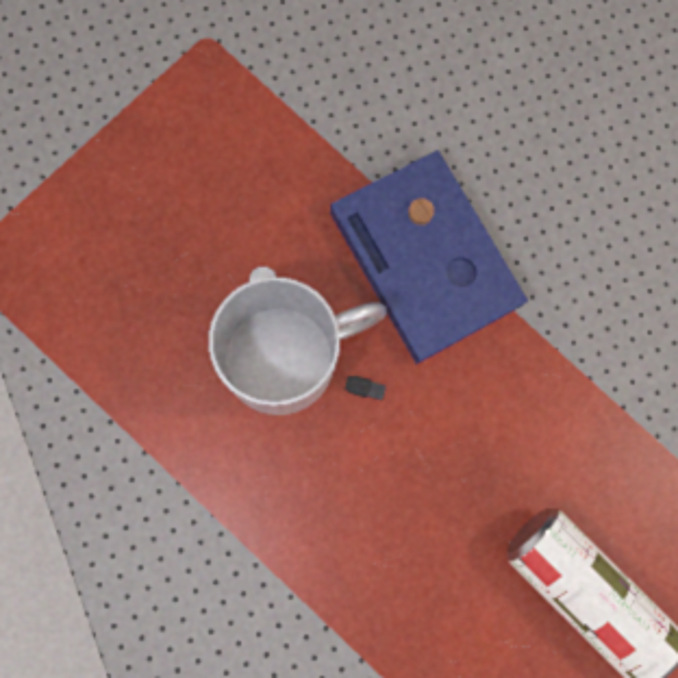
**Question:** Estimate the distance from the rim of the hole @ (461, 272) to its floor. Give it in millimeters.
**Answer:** 7 mm

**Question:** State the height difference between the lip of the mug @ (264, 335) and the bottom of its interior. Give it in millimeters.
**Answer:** 85 mm

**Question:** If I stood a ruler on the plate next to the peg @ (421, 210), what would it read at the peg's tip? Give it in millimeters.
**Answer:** 8 mm

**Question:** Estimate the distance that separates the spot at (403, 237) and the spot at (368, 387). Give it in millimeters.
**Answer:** 121 mm

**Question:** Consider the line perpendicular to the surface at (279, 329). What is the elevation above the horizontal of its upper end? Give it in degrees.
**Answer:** 90°

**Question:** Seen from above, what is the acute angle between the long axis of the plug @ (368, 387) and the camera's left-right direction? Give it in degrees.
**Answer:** 16°

